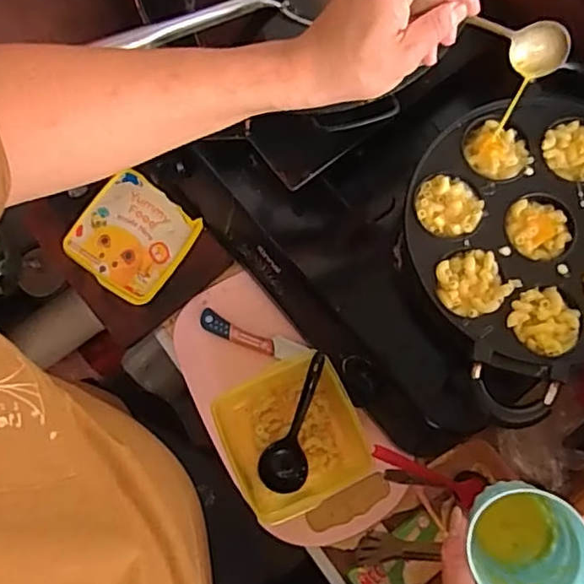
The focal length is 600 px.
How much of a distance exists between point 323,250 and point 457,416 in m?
0.329

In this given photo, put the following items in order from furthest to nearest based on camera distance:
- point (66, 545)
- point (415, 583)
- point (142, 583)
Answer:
point (415, 583) > point (142, 583) > point (66, 545)

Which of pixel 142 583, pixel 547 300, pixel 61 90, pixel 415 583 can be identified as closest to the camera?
pixel 142 583

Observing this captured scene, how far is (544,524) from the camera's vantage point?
0.440 metres

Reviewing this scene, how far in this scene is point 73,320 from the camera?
1280 mm

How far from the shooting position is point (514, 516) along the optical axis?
44.6cm

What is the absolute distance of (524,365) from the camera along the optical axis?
0.564 metres

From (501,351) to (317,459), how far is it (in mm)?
262

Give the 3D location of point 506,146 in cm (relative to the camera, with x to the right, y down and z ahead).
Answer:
(22.2, -15.1, 61.6)

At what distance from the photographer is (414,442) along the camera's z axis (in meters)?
0.676

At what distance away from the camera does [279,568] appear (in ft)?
3.397

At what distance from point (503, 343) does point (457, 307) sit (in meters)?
0.054

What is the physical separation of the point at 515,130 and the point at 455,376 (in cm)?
27.0

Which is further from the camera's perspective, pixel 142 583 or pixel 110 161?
pixel 110 161

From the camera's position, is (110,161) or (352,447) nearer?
(110,161)

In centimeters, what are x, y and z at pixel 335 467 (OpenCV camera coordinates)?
(5.1, 20.7, 70.0)

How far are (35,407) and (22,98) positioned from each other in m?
0.199

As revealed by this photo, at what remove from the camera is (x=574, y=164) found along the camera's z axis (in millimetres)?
614

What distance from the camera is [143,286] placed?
748 mm

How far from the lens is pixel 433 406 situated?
0.670 meters

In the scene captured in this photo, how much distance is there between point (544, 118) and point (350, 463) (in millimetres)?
434

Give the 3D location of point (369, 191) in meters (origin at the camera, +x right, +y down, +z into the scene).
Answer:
(0.103, -0.135, 0.798)

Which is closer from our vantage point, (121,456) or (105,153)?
(121,456)
